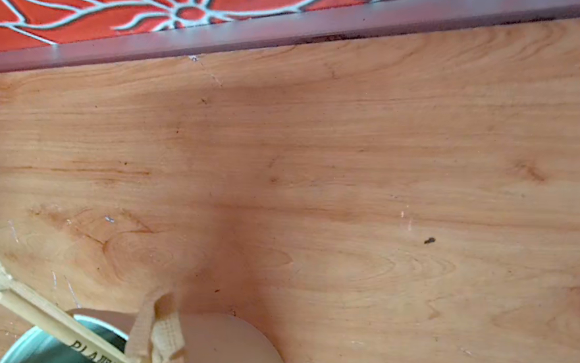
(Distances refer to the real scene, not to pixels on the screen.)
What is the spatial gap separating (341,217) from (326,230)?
0.013 m

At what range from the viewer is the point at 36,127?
0.378m

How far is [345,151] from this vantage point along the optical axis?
0.319 metres

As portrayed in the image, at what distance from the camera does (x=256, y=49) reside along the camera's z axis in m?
0.351

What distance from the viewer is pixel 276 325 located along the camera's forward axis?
298 mm

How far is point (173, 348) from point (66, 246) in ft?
0.933

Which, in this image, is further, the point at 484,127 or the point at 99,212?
the point at 99,212

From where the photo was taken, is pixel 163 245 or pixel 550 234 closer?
pixel 550 234

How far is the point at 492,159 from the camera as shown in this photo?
0.302 m

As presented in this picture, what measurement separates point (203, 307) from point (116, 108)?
17.9 cm

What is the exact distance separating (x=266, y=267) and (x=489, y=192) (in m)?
0.140

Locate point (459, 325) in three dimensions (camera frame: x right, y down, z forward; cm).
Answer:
(9.2, 7.8, 28.2)

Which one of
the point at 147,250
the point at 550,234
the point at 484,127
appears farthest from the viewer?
the point at 147,250

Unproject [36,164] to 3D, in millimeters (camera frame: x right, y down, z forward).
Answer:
(-234, -15, 368)

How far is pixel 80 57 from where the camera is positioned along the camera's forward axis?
40.1 centimetres

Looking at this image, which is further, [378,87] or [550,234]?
[378,87]

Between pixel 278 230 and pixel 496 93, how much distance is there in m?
0.154

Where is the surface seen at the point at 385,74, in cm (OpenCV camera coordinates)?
(6.0, -6.7, 32.7)

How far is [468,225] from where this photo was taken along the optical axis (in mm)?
295

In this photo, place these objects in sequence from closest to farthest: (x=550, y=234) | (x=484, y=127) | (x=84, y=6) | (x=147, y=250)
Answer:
(x=550, y=234)
(x=484, y=127)
(x=147, y=250)
(x=84, y=6)

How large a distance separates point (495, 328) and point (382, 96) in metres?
0.147

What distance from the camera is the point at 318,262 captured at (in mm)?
304

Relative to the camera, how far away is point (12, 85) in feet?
1.298
